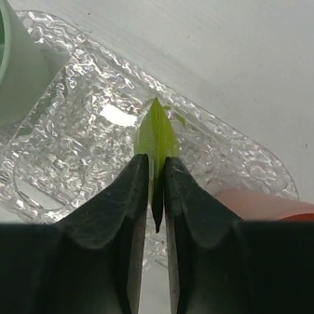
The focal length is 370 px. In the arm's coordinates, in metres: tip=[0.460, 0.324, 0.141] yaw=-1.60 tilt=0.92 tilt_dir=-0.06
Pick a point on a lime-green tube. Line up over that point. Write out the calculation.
Lime-green tube: at (155, 137)
Spot straight below the gripper: (154, 165)
Gap right in the image ≈ 0.000 m
Gap up in the image ≈ 0.011 m
Image right, in the arm's axes = (cos(yaw), sin(yaw)) = (cos(-1.60), sin(-1.60)) = (-0.029, -1.000)
Image up, in the arm's axes = (-sin(yaw), cos(yaw)) = (1.000, -0.029)
Move = gap right · image right + gap up · image up = 0.000 · (-0.029, -1.000) + 0.011 · (1.000, -0.029) = (0.011, 0.000) m
New position = tip + move = (0.460, 0.324) + (0.011, 0.000) = (0.471, 0.324) m
Length of the move = √(0.011² + 0.000²) = 0.011 m
Lined up already (within 0.02 m)? 0.011 < 0.02, so yes
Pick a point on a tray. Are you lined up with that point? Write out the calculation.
Tray: at (75, 171)
Spot straight below the gripper: (154, 165)
Gap right in the image ≈ -0.056 m
Gap up in the image ≈ -0.015 m
Image right, in the arm's axes = (cos(yaw), sin(yaw)) = (cos(-1.60), sin(-1.60)) = (-0.029, -1.000)
Image up, in the arm's axes = (-sin(yaw), cos(yaw)) = (1.000, -0.029)
Move = gap right · image right + gap up · image up = -0.056 · (-0.029, -1.000) + (-0.015) · (1.000, -0.029) = (-0.013, 0.056) m
New position = tip + move = (0.460, 0.324) + (-0.013, 0.056) = (0.447, 0.380) m
Length of the move = √((-0.013)² + 0.056²) = 0.057 m
Lined up (within 0.02 m)? 0.057 ≥ 0.02, so no
